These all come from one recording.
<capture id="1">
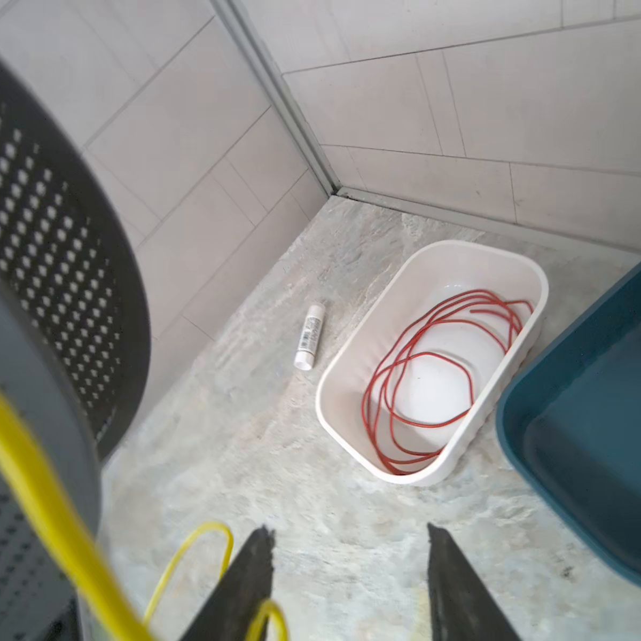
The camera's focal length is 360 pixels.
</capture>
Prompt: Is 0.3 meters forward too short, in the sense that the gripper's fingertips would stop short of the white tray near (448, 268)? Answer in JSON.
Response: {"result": true}

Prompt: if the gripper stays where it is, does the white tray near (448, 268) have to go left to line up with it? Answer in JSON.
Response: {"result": true}

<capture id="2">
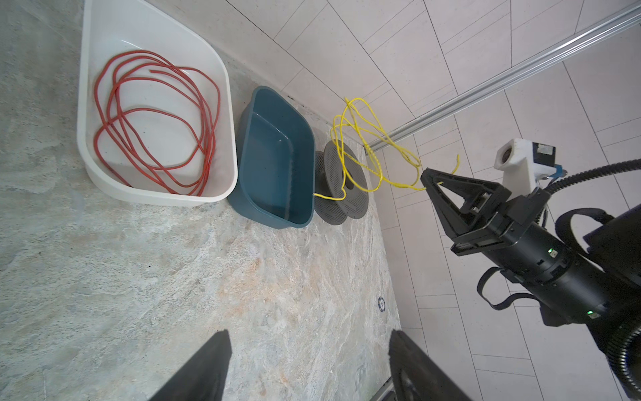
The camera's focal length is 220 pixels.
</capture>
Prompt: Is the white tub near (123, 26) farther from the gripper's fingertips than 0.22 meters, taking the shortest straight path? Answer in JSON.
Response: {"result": true}

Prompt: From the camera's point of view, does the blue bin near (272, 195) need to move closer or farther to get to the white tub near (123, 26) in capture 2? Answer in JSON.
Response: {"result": "closer"}

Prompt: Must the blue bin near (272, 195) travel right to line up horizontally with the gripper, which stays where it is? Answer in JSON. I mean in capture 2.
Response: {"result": true}

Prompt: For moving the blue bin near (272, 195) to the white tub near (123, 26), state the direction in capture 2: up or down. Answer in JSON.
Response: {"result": "up"}

